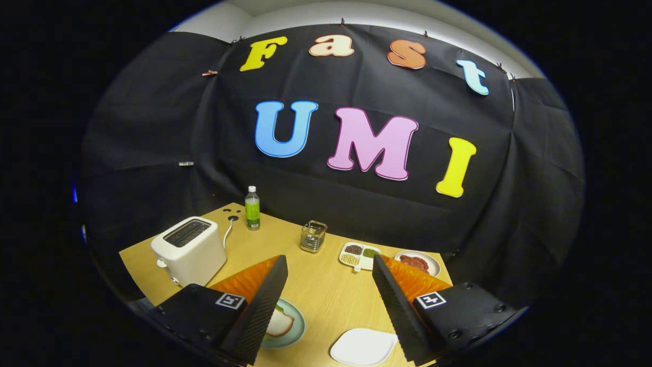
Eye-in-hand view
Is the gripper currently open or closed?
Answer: The gripper is open.
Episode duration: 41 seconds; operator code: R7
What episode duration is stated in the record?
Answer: 41 seconds
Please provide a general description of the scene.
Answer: A wooden table stands before a black cloth backdrop decorated with large colourful letters that spell "Fast UMI". On the table are a white toaster, a bottle, a clear container and several dishes, some of which hold what appears to be food. Two gripper fingers with orange inner surfaces extend into the view from below.
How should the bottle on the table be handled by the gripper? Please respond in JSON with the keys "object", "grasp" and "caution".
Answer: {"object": "bottle", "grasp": "close the fingers around the sides of the body and keep it upright", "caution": "use moderate force to avoid squeezing or tipping it"}
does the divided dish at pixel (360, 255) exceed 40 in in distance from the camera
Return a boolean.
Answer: False
